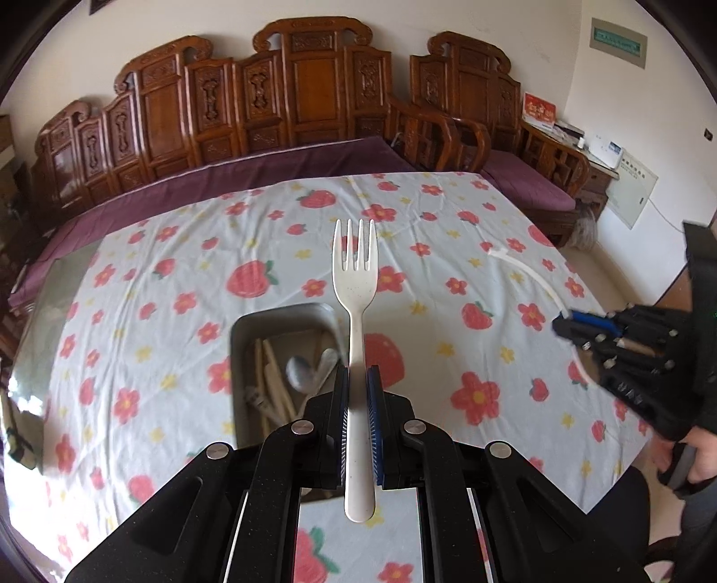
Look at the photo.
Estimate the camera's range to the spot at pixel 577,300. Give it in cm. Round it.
41
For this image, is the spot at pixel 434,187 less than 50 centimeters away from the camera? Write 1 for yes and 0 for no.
0
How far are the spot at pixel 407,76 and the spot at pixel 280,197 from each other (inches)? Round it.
41
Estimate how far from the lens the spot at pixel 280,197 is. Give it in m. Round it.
0.56
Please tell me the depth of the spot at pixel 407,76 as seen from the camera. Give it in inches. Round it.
38
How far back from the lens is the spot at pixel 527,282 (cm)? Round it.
43
